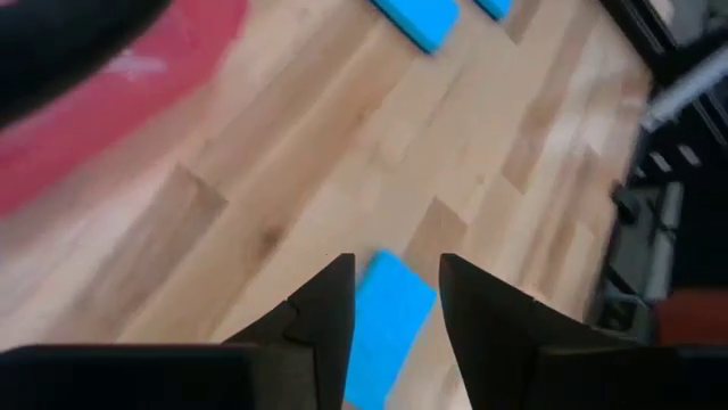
1. Give me the range from the camera to the point at [683, 56]. (in m) Number only.
0.535
2. How far apart are the point at [602, 91] and the light blue sponge at [387, 328] in real space, point to point? (in m) Number only.
0.447
3. Camera distance of the point at [179, 40]? (in m) Number only.
0.222
4. Which is nearer to us in this shot, the light blue sponge at [387, 328] or the point at [398, 27]?
light blue sponge at [387, 328]
5. is the camera less than 0.2 m away from the point at [522, 264]
no
6. please estimate depth for the point at [602, 91]
(in m) Number only.
0.490
7. Which one's nearer, the point at [221, 321] or the point at [589, 89]?
point at [221, 321]
